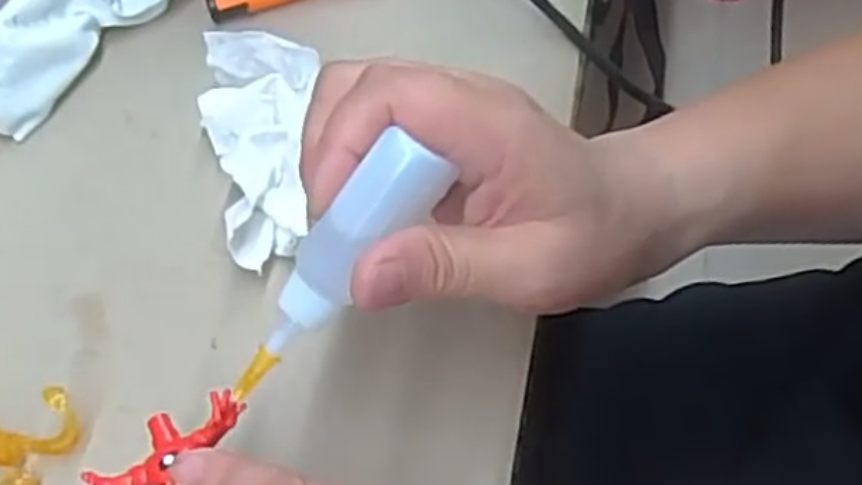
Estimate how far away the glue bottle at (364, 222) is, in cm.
26.7
